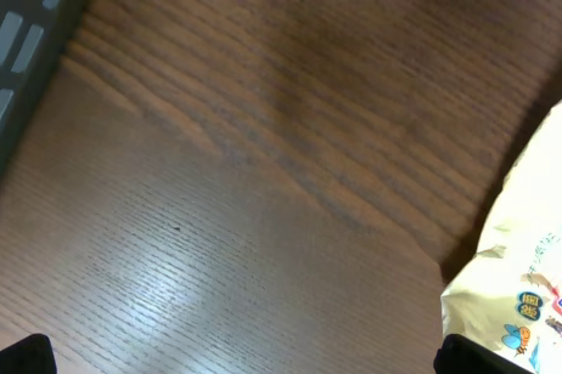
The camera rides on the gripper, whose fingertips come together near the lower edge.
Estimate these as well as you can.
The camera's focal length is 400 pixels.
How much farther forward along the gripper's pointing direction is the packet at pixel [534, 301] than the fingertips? Along where the gripper points, the separation between its tips and the packet at pixel [534, 301] is 106 millimetres.
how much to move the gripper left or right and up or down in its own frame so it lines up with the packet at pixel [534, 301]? The in-plane displacement from the gripper axis to the packet at pixel [534, 301] amounts to 165 millimetres to the right and 66 millimetres down.
